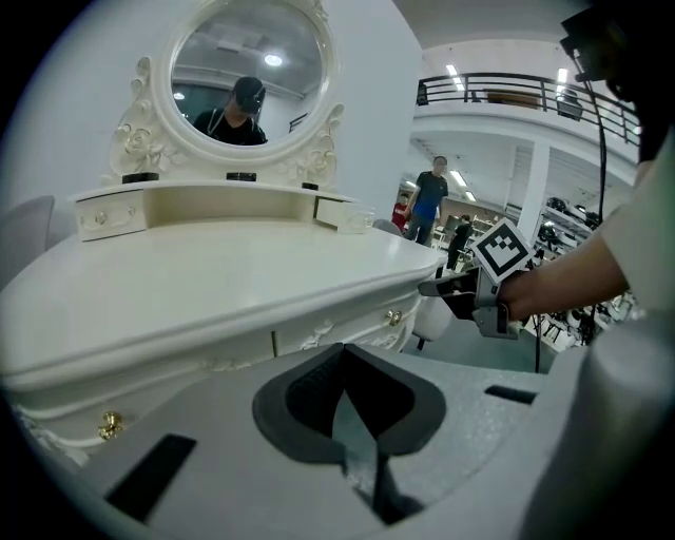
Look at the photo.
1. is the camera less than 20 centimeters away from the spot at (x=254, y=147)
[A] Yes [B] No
B
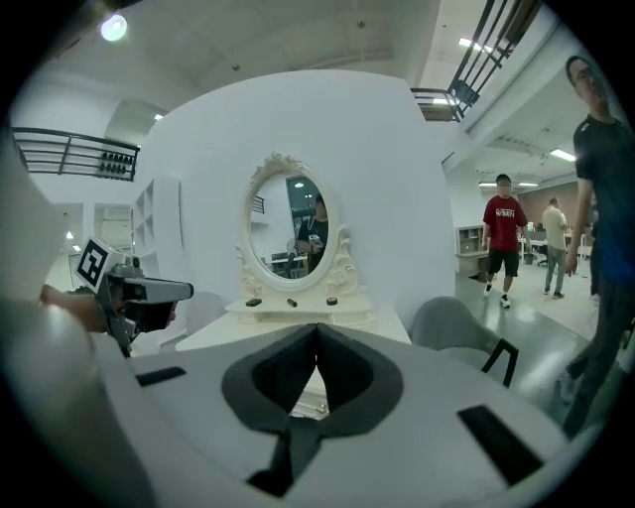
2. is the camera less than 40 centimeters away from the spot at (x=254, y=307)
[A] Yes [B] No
B
